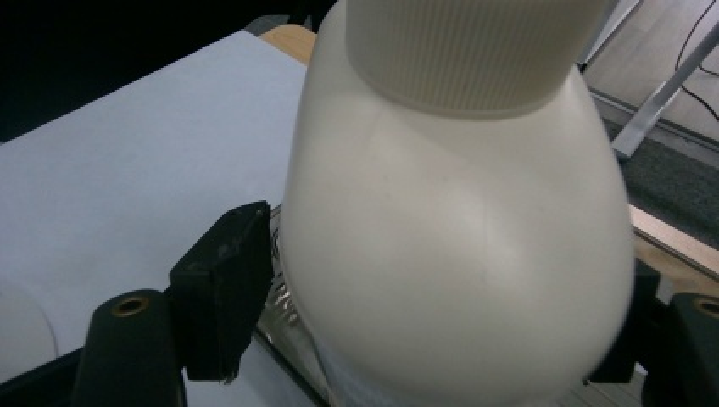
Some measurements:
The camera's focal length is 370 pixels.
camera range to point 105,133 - 12.2 inches
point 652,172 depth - 44.9 inches
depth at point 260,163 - 11.6 inches
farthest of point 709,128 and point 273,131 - Point 709,128
